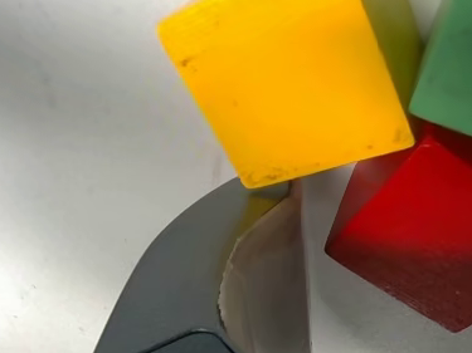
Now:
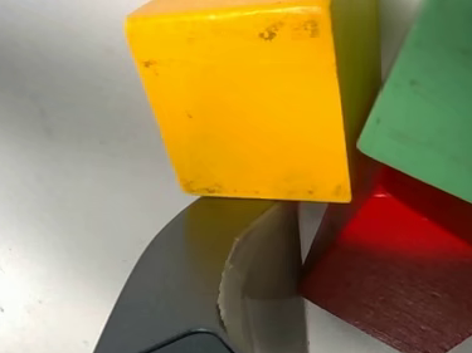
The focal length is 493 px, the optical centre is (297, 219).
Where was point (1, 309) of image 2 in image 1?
out of view
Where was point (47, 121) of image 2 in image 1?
[48, 89]
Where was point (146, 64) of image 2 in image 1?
moved
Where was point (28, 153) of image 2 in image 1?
[27, 125]
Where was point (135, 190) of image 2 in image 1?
[138, 162]
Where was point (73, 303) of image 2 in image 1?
[69, 287]
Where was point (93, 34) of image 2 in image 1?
out of view
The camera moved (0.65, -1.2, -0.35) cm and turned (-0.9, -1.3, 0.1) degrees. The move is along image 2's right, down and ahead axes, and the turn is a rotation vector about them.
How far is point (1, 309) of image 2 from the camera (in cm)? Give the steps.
Same point in image 1: out of view, so can't triangulate
Depth by eye: about 26.8 cm
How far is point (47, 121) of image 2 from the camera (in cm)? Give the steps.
Same point in image 1: (48, 89)
Lens distortion: small
Without the rotation = (48, 89) rotated by (0.9, 1.3, -0.1) degrees = (61, 83)
Disparity in y = 83 - 121 = -38 px
Pixels from centre = 83 - 219 = -136 px
Depth = (focal length * move down - pixels from centre * move ahead) / disparity = (493 * (-1.2) - (-136) * (-0.35)) / (-38) = (-591.6 - 47.6) / (-38) = -639.2 / (-38) = 16.8 cm
